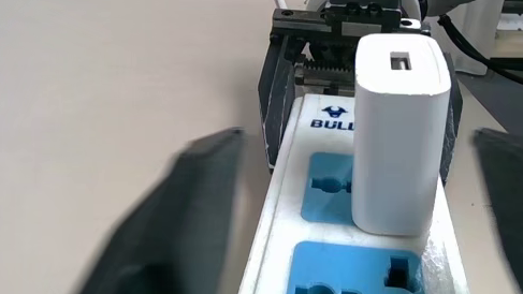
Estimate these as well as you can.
Question: I'm wondering whether the charger at (x=400, y=134) is less wide than 1cm.
(a) No
(b) Yes
Answer: (a) No

Question: Compute the depth of the charger at (x=400, y=134) in camera coordinates.
(a) 5cm
(b) 7cm
(c) 16cm
(d) 10cm
Answer: (d) 10cm

